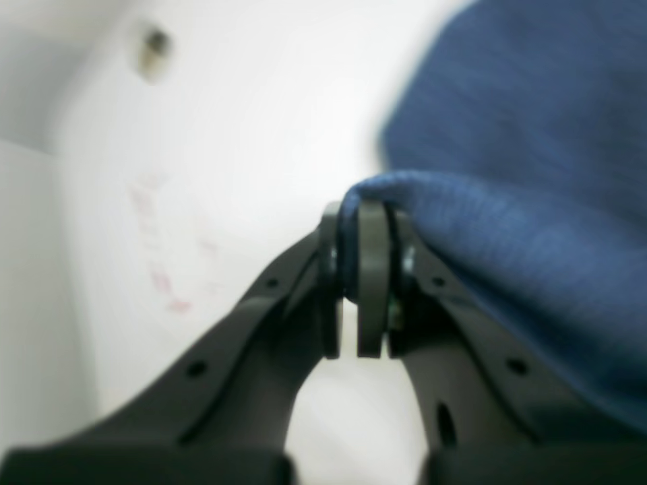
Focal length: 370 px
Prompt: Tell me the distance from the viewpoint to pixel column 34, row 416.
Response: 48.4 centimeters

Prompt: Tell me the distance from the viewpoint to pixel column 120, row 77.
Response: 61.7 centimeters

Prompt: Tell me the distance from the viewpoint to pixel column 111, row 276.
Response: 53.9 centimeters

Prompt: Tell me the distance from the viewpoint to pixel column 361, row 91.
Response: 30.4 centimeters

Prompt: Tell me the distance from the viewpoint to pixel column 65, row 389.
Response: 51.5 centimeters

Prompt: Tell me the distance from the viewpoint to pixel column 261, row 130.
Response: 38.3 centimeters

